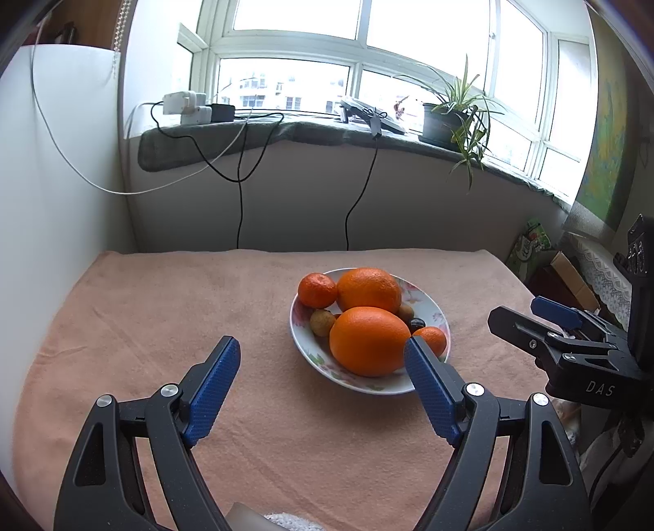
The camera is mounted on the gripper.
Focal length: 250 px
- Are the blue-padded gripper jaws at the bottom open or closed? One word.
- open
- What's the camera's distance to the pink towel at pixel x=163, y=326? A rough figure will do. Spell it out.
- twenty-four centimetres
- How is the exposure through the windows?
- The windows are very bright and mostly blown out, with only a little outside detail visible.
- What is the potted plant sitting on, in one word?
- windowsill
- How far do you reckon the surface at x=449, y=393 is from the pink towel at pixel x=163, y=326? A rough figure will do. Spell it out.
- twenty-nine centimetres
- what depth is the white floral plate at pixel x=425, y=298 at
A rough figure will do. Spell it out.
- twenty-nine centimetres
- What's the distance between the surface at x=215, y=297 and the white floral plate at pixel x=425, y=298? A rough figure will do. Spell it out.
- twenty-six centimetres
